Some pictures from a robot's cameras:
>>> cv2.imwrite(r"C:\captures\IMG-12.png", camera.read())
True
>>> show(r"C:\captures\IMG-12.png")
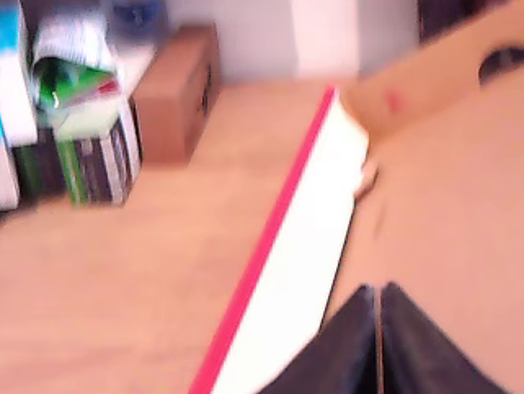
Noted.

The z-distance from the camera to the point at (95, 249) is 43.4 cm.
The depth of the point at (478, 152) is 37.7 cm.
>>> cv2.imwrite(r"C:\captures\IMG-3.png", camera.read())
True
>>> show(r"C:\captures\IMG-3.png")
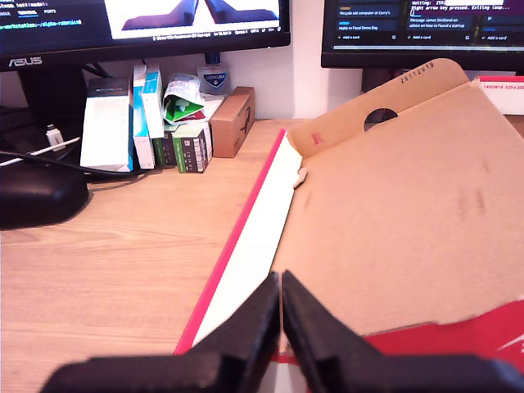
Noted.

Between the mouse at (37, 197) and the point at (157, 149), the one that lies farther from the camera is the point at (157, 149).
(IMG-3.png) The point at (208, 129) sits 47.9 cm from the camera.
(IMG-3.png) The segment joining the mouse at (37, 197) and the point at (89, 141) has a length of 10.4 cm.
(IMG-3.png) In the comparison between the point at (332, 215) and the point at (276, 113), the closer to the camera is the point at (332, 215).
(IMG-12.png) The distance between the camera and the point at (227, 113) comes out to 58.2 cm.
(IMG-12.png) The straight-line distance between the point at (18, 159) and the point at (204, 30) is 20.2 cm.
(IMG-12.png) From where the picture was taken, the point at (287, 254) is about 33.8 cm away.
